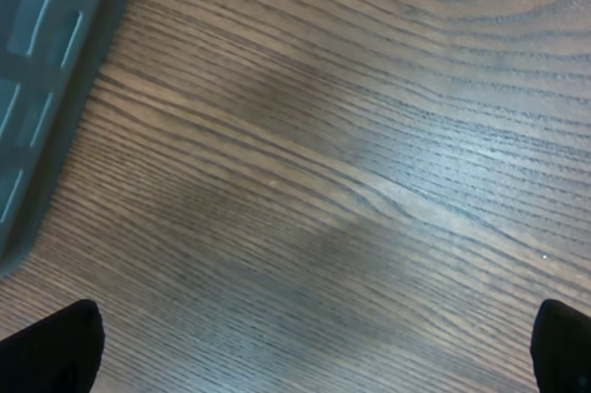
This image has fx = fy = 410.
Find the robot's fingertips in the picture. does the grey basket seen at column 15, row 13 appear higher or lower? higher
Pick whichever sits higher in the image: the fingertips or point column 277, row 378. the fingertips
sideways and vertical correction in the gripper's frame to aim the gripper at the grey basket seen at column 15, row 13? left by 10 cm; up by 6 cm
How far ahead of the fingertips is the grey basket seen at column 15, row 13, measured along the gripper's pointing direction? 8 cm
